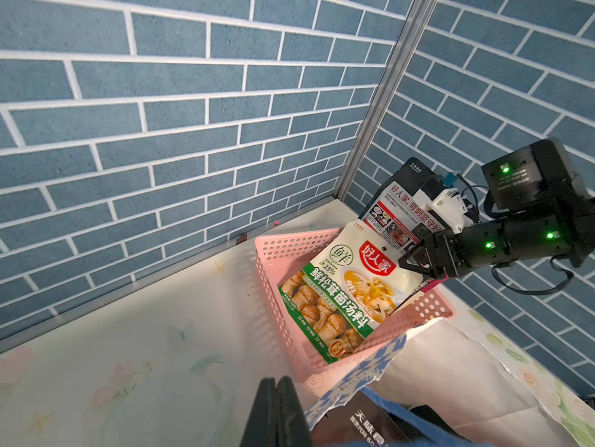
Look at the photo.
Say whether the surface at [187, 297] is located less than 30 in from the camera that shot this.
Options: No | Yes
Yes
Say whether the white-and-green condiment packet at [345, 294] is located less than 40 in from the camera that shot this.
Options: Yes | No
Yes
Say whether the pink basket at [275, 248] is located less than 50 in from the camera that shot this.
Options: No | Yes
Yes
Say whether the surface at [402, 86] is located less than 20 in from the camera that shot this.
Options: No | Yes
No
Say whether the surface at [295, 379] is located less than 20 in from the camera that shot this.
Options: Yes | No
Yes
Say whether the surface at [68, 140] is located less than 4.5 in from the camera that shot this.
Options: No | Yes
No
